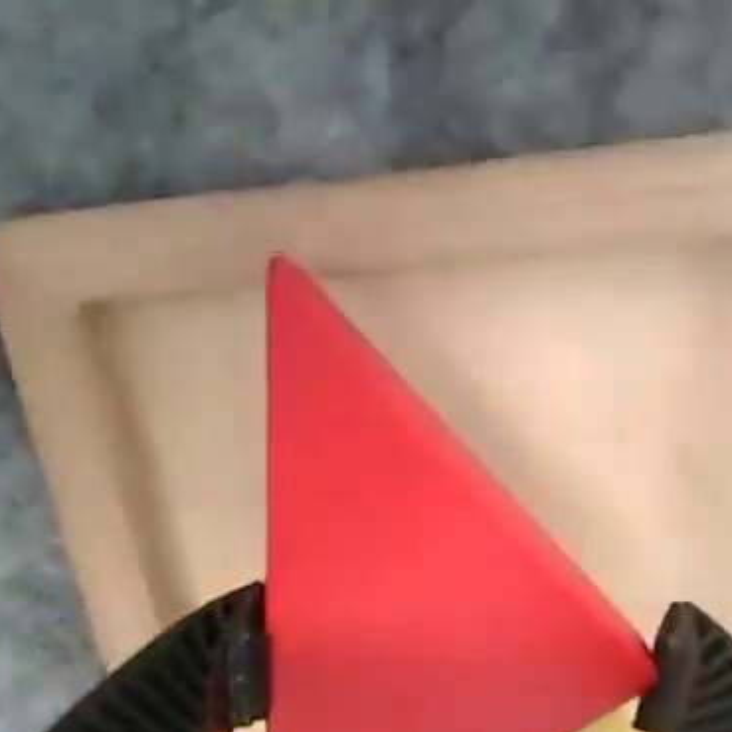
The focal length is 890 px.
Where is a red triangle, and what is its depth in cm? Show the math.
Pixel: (400, 693)
Opposite edges: (265, 587), (592, 585)
Span in pixels = √((592 - 265)² + (587 - 585)²) = 327 px
Real span ≈ 4.1 cm
Depth = focal length · real span / span in pixels = 890 · 4.1 / 327 = 11.2 cm
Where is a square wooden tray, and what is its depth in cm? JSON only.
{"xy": [32, 398], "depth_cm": 11.7}
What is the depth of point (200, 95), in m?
0.106
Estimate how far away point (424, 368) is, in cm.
12.0
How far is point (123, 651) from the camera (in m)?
0.134
